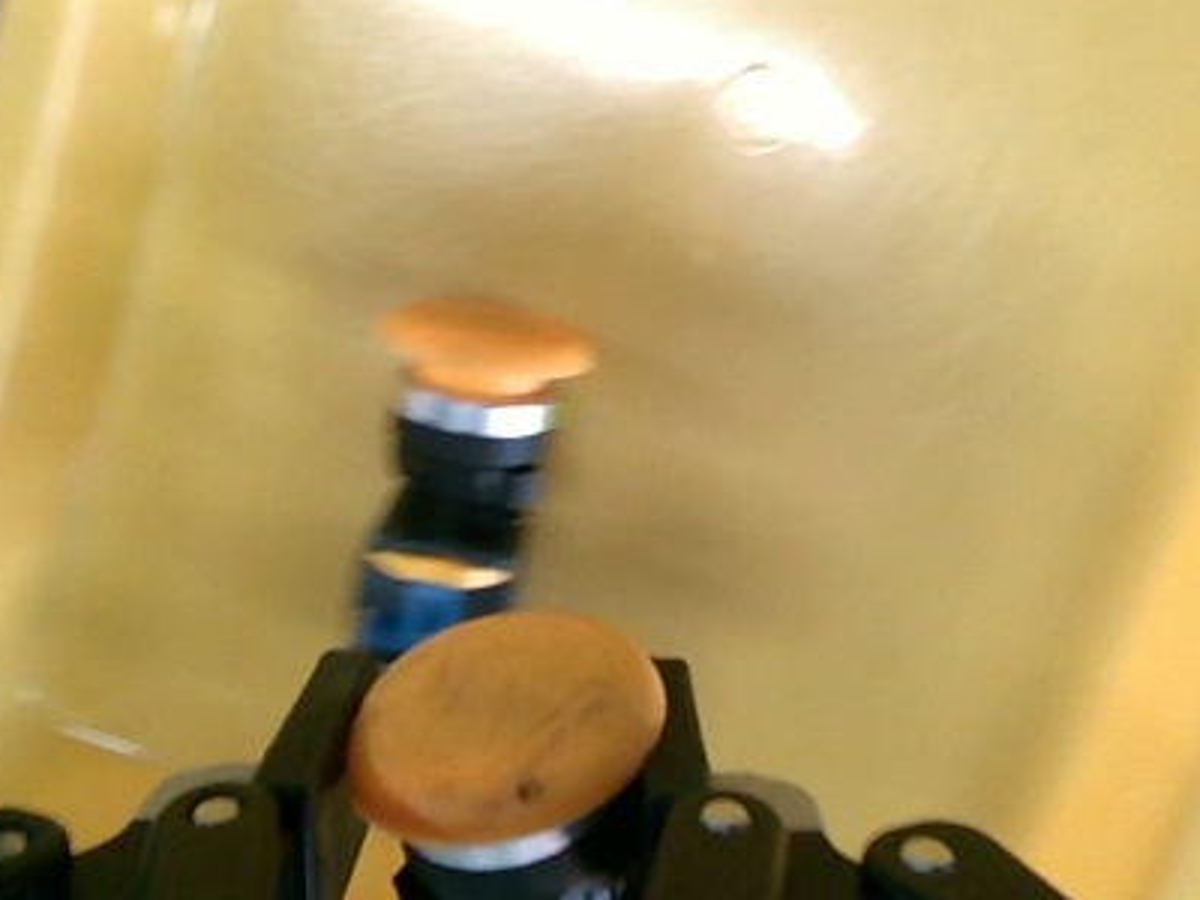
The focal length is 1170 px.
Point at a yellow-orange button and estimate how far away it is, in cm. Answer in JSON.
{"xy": [523, 718], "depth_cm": 13.5}
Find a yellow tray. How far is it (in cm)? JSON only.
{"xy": [961, 16], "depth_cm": 22.0}
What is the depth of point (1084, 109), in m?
0.222
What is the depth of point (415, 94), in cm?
22.5
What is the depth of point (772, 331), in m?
0.231
